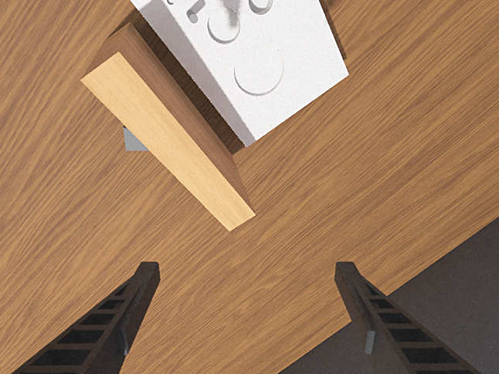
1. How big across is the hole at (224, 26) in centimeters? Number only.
3
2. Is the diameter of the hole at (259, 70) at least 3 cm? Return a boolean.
true
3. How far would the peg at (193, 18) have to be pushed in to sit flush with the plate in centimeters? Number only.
3
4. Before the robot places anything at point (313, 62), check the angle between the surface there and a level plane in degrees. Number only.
0
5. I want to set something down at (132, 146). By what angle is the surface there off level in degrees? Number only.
2
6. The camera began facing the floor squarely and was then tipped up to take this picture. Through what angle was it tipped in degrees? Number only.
38
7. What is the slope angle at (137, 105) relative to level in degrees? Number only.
0
